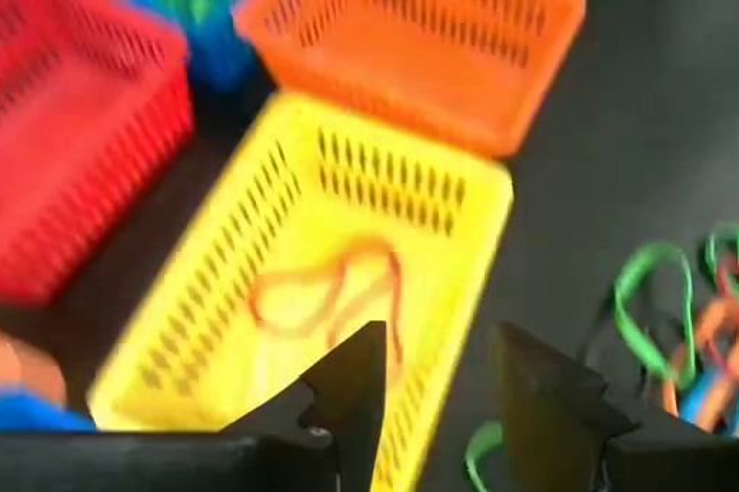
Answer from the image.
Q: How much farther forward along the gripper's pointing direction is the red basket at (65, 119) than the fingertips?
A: Around 17.8 cm
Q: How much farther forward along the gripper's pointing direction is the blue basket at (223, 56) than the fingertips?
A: Around 17.9 cm
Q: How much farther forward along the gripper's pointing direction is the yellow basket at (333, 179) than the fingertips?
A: Around 14.5 cm
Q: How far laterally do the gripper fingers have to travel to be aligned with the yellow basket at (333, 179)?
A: Left 4.4 cm
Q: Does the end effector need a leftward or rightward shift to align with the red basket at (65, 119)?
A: Left
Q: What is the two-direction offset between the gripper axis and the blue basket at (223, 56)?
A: Left 10.6 cm, then up 7.5 cm
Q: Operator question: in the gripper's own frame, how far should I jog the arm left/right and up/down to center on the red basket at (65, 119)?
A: Left 20.1 cm, then up 4.3 cm
